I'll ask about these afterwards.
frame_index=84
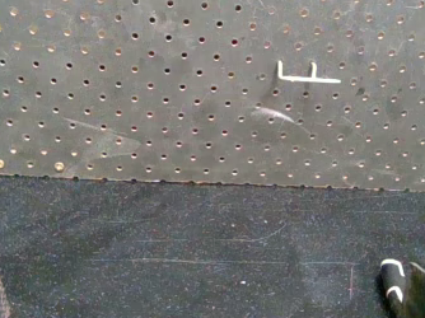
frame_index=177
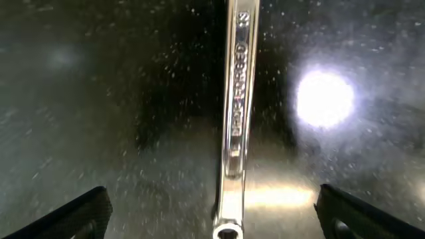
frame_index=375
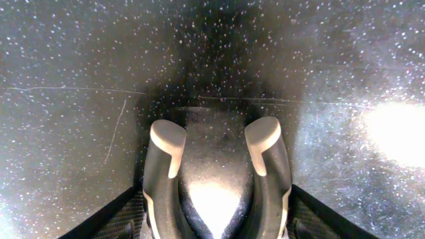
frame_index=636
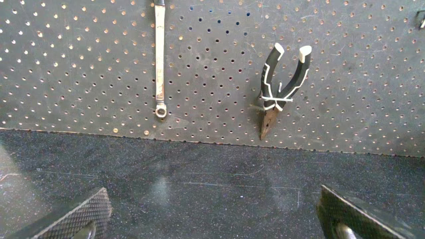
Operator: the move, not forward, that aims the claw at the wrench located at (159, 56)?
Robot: left: 8.4 centimeters, up: 1.8 centimeters
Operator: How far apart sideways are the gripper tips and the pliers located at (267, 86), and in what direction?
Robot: right: 6.7 centimeters
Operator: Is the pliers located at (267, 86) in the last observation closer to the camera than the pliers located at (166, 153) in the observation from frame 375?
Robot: no
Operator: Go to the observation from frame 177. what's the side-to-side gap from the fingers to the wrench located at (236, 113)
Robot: right: 1.2 centimeters
